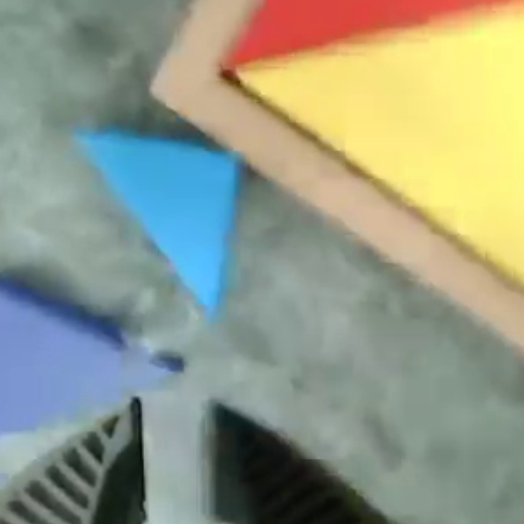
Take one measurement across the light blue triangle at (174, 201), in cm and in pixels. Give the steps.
Real size ≈ 2.3 cm
Edge pixels: (142, 226), (235, 156)
Size in pixels = sqrt((235 - 142)^2 + (226 - 156)^2) = 116 px
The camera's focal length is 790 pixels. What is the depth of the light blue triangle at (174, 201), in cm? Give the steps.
Depth = focal length * real size / size in pixels = 790 * 2.3 / 116 = 15.7 cm
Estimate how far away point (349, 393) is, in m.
0.179
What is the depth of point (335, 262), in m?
0.169
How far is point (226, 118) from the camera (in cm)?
14.8
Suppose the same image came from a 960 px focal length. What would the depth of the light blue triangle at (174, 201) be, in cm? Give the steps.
Depth = focal length * real size / size in pixels = 960 * 2.3 / 116 = 19.0 cm
